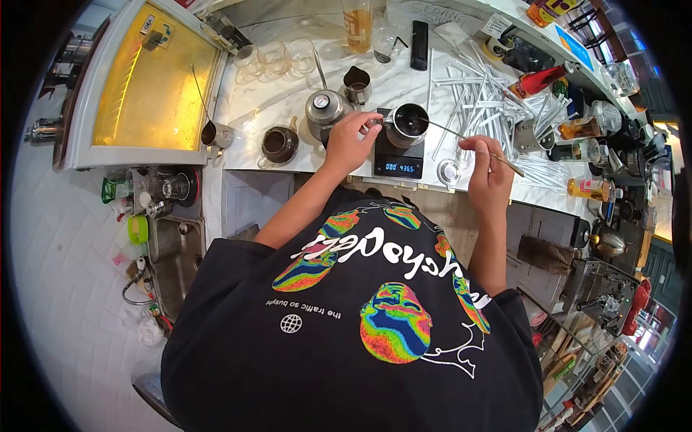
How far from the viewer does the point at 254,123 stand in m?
0.569

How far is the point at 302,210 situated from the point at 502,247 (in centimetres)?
34.9

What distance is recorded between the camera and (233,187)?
682 millimetres

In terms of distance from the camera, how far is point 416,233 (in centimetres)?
33.7

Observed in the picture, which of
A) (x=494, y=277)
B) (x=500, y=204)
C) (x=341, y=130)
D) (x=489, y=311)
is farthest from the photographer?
(x=341, y=130)

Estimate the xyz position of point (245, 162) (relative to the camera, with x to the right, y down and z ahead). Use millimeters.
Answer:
(-321, -188, 601)

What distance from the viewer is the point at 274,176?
996mm

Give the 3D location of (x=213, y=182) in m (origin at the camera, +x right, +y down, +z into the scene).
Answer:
(-0.444, -0.135, 0.608)

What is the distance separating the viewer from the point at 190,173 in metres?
0.572

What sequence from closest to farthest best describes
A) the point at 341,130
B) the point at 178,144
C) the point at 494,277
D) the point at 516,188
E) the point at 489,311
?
1. the point at 489,311
2. the point at 494,277
3. the point at 341,130
4. the point at 178,144
5. the point at 516,188

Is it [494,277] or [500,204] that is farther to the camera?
[494,277]

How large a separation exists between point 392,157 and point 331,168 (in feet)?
0.751

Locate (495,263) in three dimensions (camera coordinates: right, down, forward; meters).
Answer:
(0.239, 0.066, 0.308)

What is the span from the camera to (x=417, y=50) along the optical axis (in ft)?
1.582

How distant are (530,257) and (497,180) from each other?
0.968 meters

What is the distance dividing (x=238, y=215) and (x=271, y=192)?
11.19 inches

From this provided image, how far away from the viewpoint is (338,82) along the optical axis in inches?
20.83

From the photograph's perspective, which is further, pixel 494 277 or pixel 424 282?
pixel 494 277

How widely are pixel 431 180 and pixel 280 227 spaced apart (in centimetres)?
41.9

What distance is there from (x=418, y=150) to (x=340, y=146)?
25.5cm

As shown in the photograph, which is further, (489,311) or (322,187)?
(322,187)

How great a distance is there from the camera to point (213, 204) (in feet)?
2.041

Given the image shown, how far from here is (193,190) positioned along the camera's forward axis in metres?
0.598
